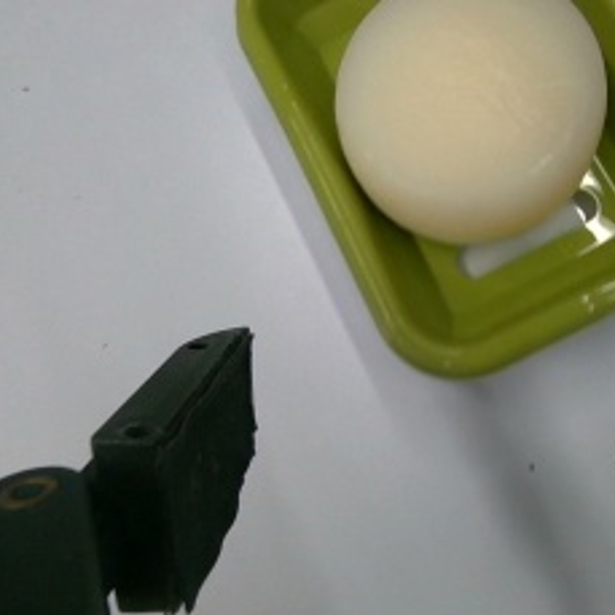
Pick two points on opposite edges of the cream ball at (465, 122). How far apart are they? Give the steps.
Physical size ≈ 6.6 cm
Edges: (337, 122), (602, 122)
Size in the image = 602 − 337 = 265 px
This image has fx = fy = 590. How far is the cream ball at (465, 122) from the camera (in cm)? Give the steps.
Depth = focal length × physical size ÷ size in the image = 590 × 6.6 ÷ 265 = 14.7 cm
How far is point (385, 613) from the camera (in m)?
0.168
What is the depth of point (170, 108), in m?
0.196
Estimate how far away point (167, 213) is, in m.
0.191
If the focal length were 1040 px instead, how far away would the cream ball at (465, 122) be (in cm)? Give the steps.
Depth = focal length × physical size ÷ size in the image = 1040 × 6.6 ÷ 265 = 25.9 cm
